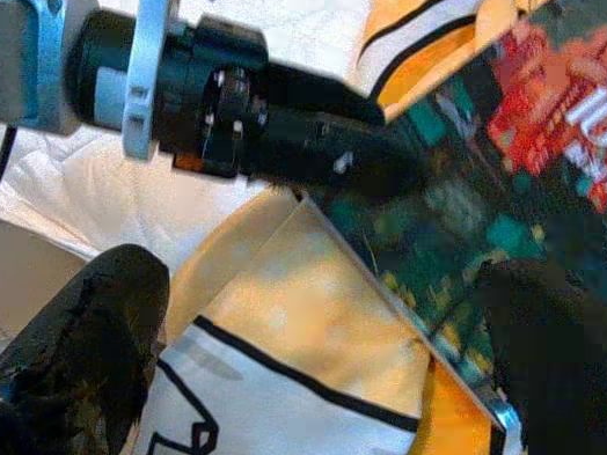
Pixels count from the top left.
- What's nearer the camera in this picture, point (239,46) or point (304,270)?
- In the comparison between point (239,46) and point (304,270), the closer to the camera is point (239,46).
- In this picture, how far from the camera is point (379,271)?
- In this image, the depth of point (379,271) is roughly 22.5 centimetres.
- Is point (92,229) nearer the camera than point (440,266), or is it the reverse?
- Depth-wise, of point (92,229) and point (440,266), the nearer is point (440,266).
